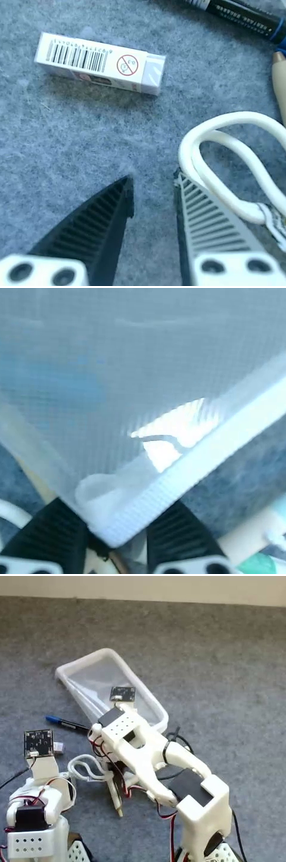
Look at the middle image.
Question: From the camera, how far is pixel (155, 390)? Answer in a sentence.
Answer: From the lens, pixel (155, 390) is about 4.2 inches away.

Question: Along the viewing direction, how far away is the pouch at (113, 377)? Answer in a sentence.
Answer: The pouch at (113, 377) appears at a camera distance of 4.1 inches.

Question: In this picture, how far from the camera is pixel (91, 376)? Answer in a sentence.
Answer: The scene depth at pixel (91, 376) is 4.0 inches.

